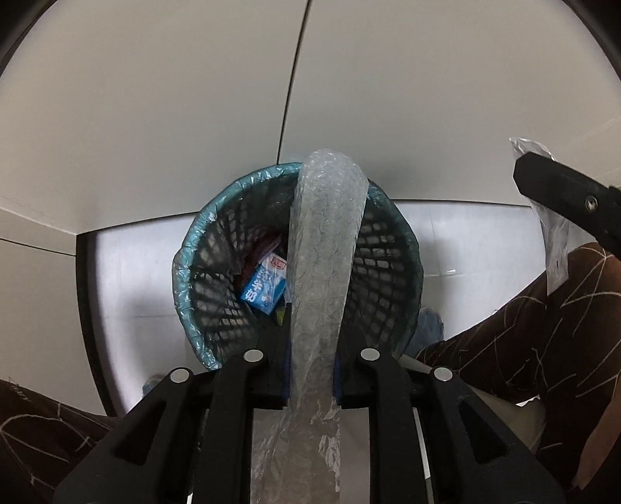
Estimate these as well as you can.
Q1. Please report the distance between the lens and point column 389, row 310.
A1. about 31.0 centimetres

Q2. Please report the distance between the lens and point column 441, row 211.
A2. about 59.1 centimetres

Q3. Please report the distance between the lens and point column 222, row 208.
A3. about 24.4 centimetres

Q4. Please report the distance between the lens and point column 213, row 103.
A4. about 14.2 centimetres

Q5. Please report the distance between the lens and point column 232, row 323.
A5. about 30.6 centimetres

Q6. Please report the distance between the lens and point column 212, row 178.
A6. about 26.8 centimetres

